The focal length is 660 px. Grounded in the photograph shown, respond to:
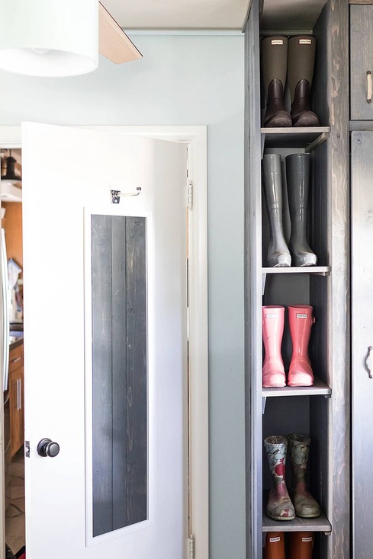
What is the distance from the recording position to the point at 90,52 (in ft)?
5.26

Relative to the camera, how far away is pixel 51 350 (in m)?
2.43

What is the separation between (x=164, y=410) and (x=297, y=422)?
57 cm

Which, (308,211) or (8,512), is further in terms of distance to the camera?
(8,512)

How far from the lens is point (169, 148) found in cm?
272

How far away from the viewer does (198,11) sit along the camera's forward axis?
2.52 meters

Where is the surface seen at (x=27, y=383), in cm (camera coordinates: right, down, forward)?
(-57, 37, 238)

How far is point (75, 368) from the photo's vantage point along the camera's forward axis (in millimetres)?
2487

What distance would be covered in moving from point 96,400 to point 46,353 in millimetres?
287

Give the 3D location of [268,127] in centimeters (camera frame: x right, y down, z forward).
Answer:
(30, -56, 244)

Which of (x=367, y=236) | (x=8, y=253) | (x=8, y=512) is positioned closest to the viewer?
(x=367, y=236)

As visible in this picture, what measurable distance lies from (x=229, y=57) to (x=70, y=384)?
149 centimetres

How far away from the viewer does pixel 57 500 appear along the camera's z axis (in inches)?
96.0

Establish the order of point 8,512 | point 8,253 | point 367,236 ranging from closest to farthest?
point 367,236 < point 8,512 < point 8,253

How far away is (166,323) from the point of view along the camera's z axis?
2730 millimetres

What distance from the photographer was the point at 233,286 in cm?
280

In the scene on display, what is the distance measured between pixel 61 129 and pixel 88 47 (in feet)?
2.88

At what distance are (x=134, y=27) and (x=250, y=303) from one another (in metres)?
1.23

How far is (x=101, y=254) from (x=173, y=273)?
345 millimetres

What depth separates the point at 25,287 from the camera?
2.38 m

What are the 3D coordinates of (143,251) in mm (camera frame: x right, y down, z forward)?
(-172, -112, 2666)

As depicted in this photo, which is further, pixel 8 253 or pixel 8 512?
pixel 8 253

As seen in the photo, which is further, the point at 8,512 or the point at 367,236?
the point at 8,512
